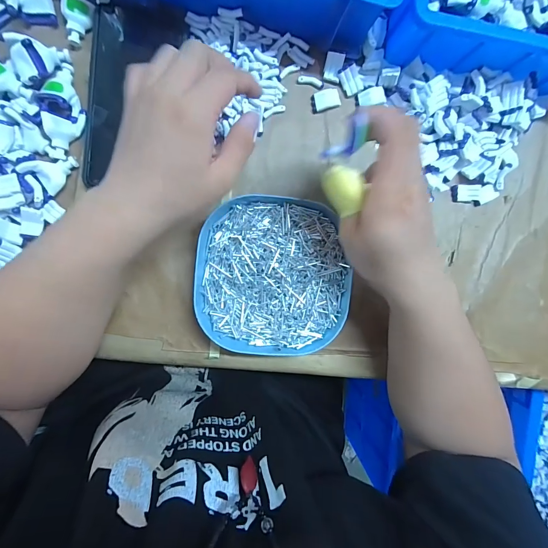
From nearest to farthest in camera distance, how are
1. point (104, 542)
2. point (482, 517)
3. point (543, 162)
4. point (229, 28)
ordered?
point (104, 542)
point (482, 517)
point (229, 28)
point (543, 162)

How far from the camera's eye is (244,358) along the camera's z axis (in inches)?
12.24

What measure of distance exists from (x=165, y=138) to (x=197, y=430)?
0.794 feet

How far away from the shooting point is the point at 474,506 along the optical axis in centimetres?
24.0

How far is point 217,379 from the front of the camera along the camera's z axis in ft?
1.118

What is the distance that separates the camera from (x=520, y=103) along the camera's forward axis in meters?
0.296

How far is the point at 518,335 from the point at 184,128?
39.6 centimetres

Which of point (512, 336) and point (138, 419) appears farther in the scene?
point (512, 336)

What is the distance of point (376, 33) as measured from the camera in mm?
291

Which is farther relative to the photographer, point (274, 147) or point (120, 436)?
point (274, 147)

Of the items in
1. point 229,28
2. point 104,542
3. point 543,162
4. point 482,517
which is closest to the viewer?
point 104,542

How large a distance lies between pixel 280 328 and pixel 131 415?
15.5cm

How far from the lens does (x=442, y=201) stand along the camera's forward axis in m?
0.326

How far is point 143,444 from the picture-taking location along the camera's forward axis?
252 millimetres

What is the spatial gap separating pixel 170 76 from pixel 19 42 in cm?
15.8

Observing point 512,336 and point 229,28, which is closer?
point 229,28

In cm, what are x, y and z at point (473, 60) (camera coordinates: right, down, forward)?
(18.6, -20.0, 28.8)

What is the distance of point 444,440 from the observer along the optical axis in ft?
0.943

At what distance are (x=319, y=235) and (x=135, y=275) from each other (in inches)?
6.97

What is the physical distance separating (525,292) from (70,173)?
0.488 metres

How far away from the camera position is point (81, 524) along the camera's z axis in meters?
0.174

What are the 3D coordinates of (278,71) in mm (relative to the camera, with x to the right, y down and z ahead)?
(5, -191, 291)

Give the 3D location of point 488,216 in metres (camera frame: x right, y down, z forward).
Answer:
(0.233, -0.063, 0.334)
